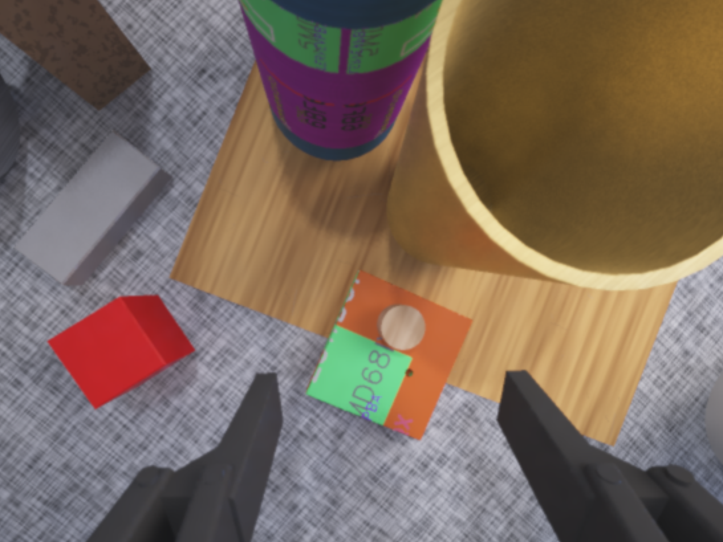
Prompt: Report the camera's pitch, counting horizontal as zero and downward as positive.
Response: about 83 degrees

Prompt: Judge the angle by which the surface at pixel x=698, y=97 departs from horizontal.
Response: about 83 degrees

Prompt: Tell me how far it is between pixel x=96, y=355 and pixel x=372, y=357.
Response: about 4.4 inches

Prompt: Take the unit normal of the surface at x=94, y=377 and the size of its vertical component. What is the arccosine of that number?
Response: about 0 degrees

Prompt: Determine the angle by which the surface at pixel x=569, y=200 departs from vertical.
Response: about 7 degrees

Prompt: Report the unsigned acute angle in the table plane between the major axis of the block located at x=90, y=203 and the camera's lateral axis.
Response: about 51 degrees

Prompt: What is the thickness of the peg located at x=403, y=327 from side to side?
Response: about 0.8 inches

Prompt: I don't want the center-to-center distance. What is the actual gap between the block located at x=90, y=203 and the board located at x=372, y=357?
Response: about 3.9 inches

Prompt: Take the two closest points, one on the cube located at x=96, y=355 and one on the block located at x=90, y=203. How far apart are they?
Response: about 0.9 inches

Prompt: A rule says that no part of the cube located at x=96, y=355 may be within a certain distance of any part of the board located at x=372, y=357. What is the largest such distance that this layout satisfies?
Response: about 2.2 inches

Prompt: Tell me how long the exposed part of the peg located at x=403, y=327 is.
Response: about 0.5 inches

